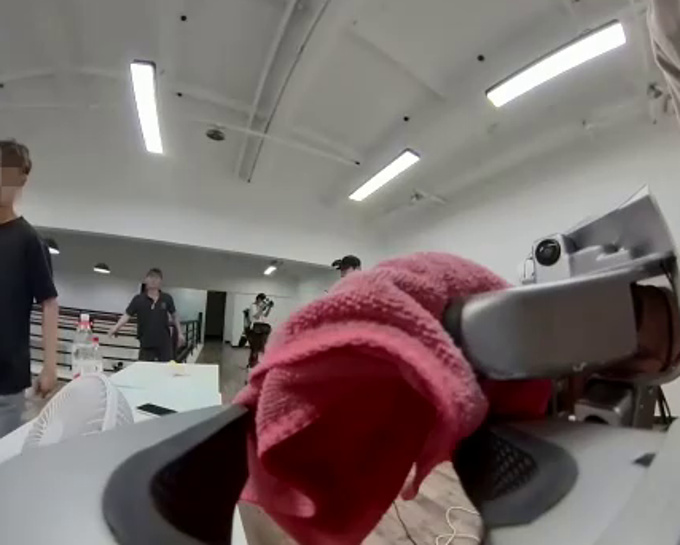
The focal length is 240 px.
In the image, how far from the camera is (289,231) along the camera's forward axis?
3.92m

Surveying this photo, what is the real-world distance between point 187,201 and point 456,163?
382.8 centimetres

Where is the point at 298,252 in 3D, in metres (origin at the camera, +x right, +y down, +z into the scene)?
(-0.687, -0.337, 3.957)

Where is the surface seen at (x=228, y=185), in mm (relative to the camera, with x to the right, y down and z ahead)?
(-1755, -1380, 3504)

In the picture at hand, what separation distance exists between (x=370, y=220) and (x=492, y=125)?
289.3 cm

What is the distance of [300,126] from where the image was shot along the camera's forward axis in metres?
2.70

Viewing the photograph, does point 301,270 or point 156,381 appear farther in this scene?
point 301,270

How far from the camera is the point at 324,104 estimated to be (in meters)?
2.39

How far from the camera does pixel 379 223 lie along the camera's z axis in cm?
476.7

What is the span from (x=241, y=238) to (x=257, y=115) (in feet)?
5.75

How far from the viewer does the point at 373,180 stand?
2726 mm

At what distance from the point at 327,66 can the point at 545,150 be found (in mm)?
2558

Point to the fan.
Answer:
(80, 408)

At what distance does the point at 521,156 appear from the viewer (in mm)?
2298

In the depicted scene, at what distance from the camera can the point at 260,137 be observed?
2.77 metres

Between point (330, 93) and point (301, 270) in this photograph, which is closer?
point (330, 93)

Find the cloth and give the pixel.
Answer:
(354, 399)

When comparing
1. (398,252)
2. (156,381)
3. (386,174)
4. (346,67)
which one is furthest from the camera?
(398,252)

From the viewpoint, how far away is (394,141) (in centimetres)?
277.7
